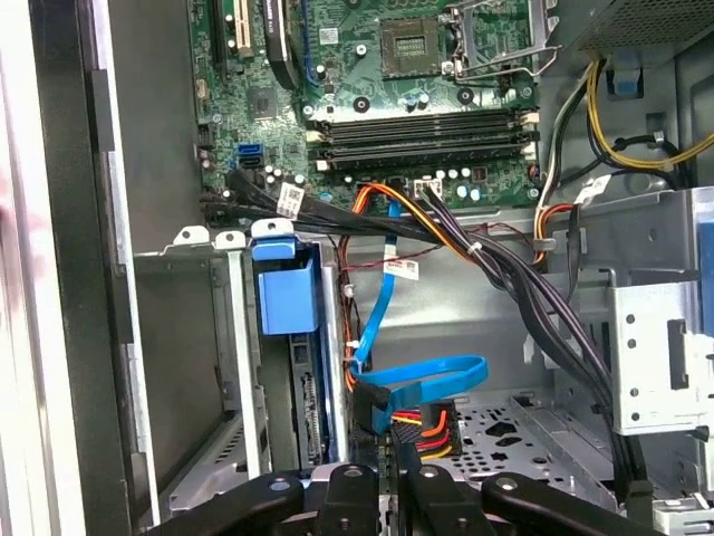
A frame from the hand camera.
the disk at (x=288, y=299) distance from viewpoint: 18.5 centimeters
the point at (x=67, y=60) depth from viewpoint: 16.6 centimeters
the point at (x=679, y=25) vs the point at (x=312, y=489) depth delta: 15.1 centimeters
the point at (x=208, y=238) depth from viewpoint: 18.3 centimeters
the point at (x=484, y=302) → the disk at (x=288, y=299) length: 20.2 centimeters
